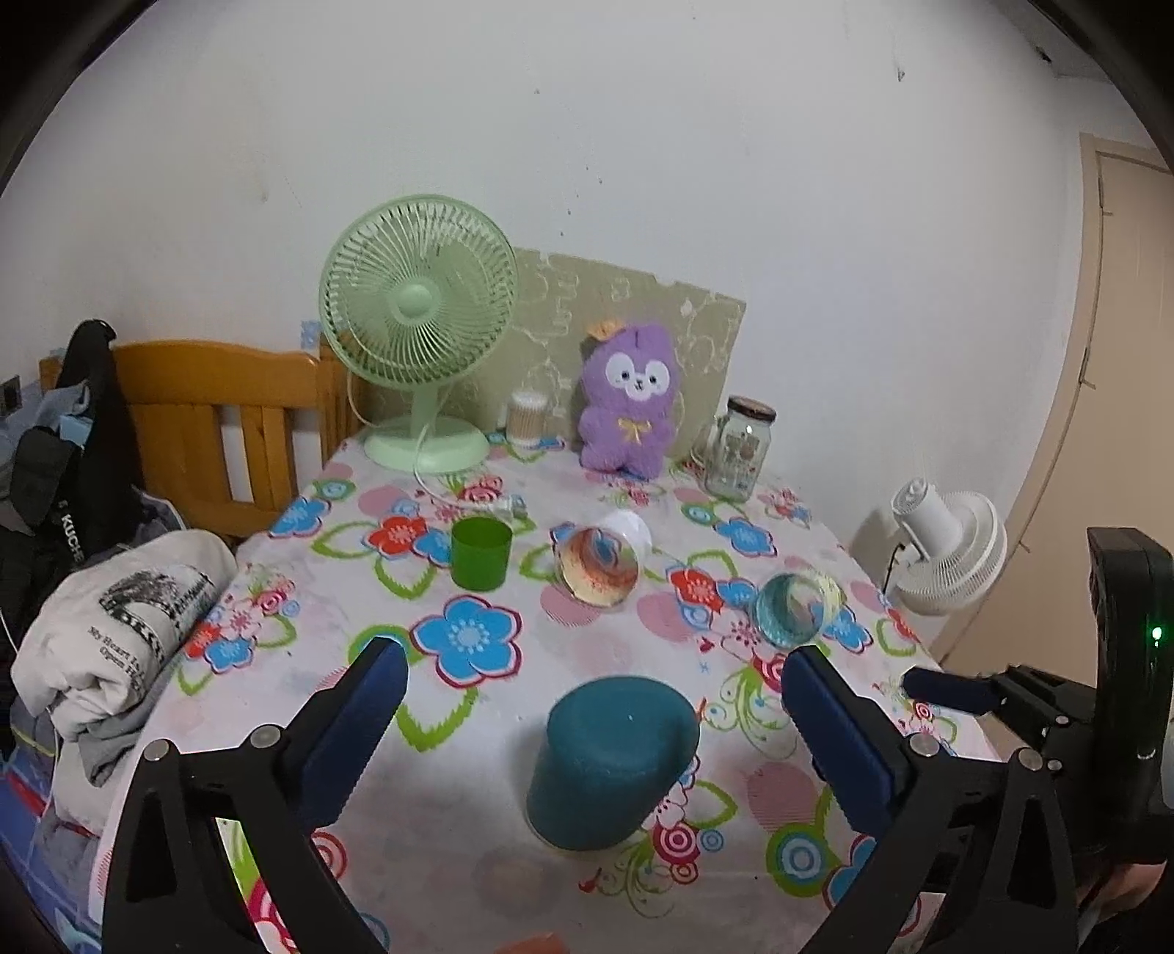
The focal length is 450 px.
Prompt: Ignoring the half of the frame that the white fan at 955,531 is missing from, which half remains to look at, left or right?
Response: right

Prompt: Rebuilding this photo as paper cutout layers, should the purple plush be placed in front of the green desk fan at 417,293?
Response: no

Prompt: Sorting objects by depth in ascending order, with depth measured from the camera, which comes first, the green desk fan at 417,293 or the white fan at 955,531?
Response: the green desk fan

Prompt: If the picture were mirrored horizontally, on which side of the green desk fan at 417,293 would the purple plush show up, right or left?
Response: left

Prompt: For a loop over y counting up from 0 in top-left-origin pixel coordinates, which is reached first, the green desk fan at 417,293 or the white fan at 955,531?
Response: the green desk fan

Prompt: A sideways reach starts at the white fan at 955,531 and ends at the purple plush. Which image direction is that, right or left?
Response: left

